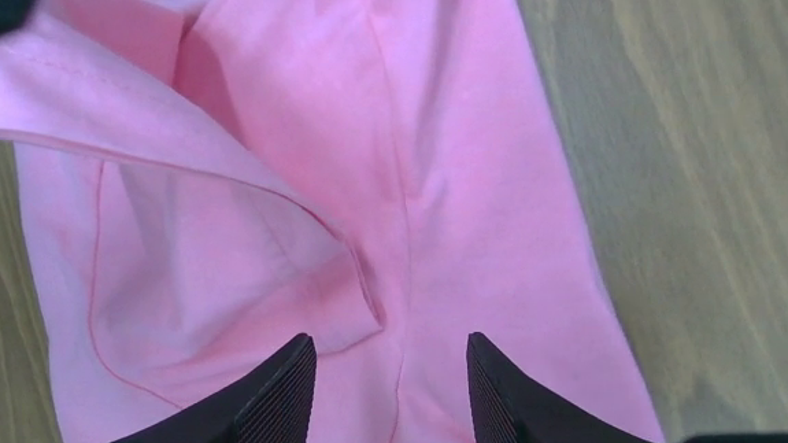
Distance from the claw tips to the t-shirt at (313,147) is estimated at 10.0 centimeters.
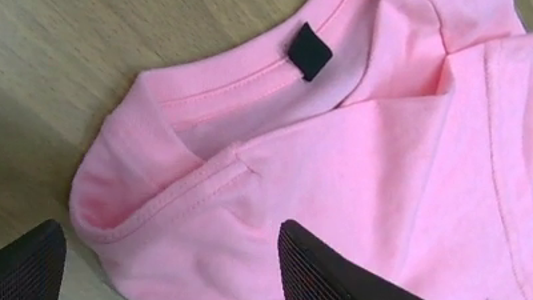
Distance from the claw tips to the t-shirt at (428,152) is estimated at 13.7 centimeters.
